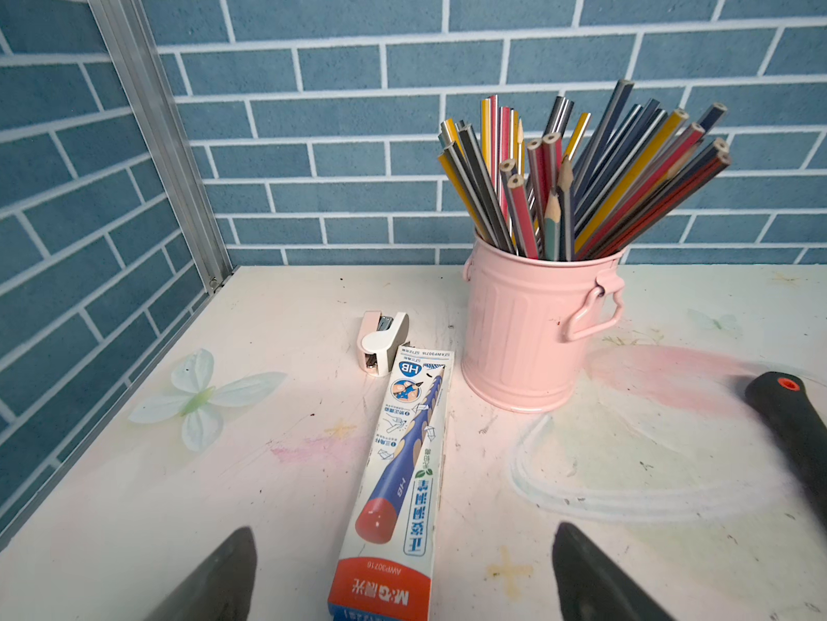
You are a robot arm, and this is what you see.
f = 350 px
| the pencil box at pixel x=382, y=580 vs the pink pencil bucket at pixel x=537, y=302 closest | The pencil box. |
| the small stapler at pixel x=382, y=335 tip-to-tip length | 5.1 centimetres. |
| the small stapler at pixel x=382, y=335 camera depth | 28.8 centimetres. |
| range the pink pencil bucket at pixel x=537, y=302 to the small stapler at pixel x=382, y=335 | 13.0 centimetres. |
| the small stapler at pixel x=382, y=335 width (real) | 3.5 centimetres. |
